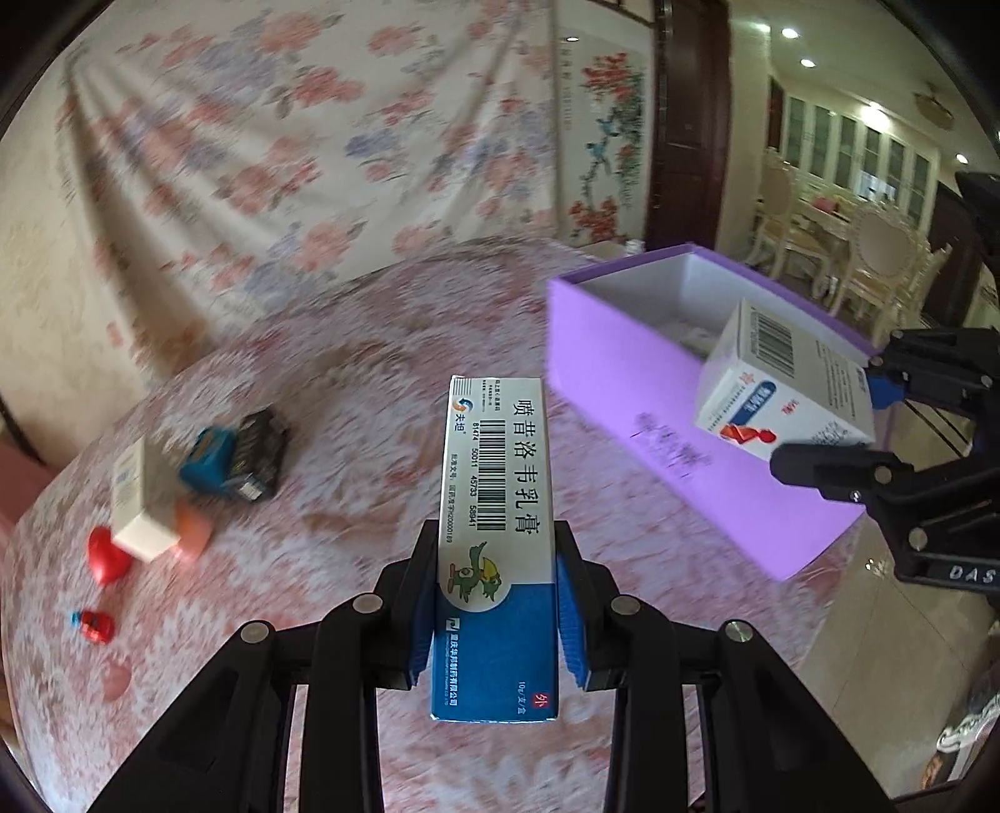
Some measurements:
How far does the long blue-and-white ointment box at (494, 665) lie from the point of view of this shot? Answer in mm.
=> 84 millimetres
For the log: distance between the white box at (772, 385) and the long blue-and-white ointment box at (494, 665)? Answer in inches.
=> 4.5 inches
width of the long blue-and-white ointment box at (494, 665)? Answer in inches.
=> 1.2 inches
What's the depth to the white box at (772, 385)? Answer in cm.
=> 9.8 centimetres
